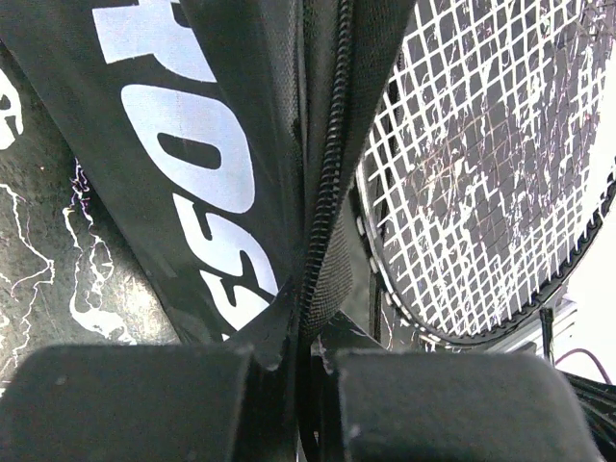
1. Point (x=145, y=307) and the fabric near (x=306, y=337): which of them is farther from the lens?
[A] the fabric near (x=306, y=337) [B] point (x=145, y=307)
B
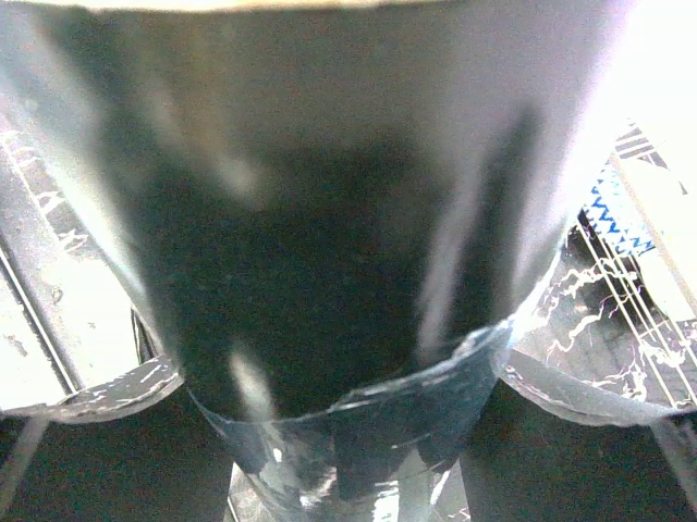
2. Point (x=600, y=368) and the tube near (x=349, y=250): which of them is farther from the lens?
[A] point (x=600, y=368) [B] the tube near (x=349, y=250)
A
